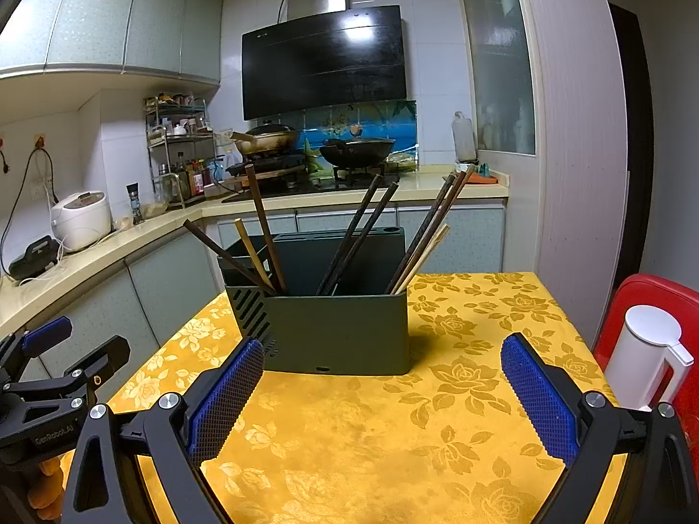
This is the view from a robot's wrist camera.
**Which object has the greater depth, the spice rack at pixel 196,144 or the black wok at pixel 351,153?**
the spice rack

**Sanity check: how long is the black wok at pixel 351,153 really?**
0.9 feet

